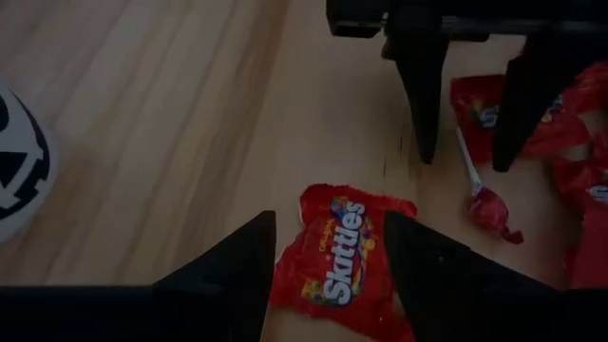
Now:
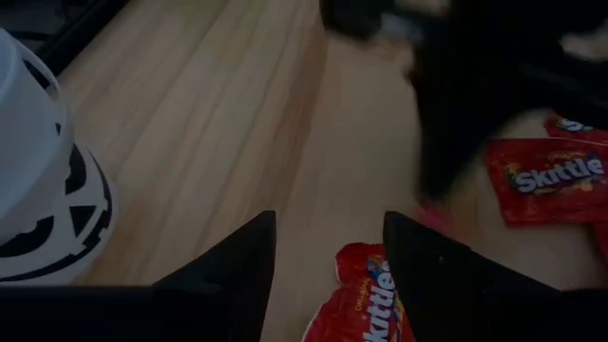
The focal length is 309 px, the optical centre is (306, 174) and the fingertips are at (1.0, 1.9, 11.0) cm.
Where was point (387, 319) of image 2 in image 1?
[351, 258]
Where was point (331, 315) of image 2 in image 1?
[294, 257]
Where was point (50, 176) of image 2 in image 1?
out of view
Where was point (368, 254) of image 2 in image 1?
[332, 195]
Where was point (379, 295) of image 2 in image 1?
[343, 236]
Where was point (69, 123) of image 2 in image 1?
out of view
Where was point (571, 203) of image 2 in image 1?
[532, 136]
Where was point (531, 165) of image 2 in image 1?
[494, 100]
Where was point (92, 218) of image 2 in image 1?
[24, 167]
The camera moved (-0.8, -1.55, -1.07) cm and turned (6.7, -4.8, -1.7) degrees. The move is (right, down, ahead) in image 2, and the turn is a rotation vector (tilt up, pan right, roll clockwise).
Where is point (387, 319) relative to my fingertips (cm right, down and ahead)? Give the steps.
Match in image 1: (351, 258)
Lens distortion: small, but the parallax is too slight for a reliable depth
Depth ≈ 16.7 cm
Right of the camera = (x − centre x) × depth ÷ focal length = (387 − 306) × 16.7 ÷ 309 = 4.4 cm
Down from the camera = (y − centre y) × depth ÷ focal length = (319 − 174) × 16.7 ÷ 309 = 7.8 cm
From the fingertips = (right, down, depth) − fingertips = (4.4, 7.8, 16.7) − (1.0, 1.9, 11.0) = (3.4, 5.9, 5.7) cm
Would closing now pinch that exact spot? no
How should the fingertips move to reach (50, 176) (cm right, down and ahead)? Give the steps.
Match in image 1: out of view, so can't triangulate
Depth ≈ 15.7 cm
Right of the camera ≈ -13.2 cm
Down from the camera ≈ 0.1 cm
From the fingertips = (right, down, depth) − fingertips = (-13.2, 0.1, 15.7) − (1.0, 1.9, 11.0) = (-14.2, -1.8, 4.7) cm
Would closing now pinch that exact spot? no
